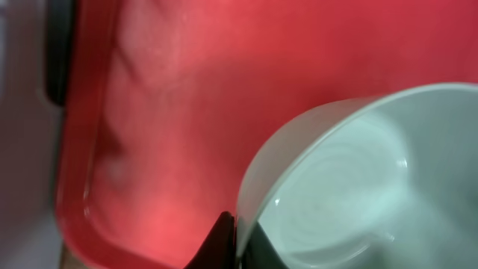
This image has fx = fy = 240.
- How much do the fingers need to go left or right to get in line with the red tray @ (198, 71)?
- left by 2.7 centimetres
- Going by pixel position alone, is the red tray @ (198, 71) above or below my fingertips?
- above
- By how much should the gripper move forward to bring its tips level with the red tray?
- 9.5 centimetres
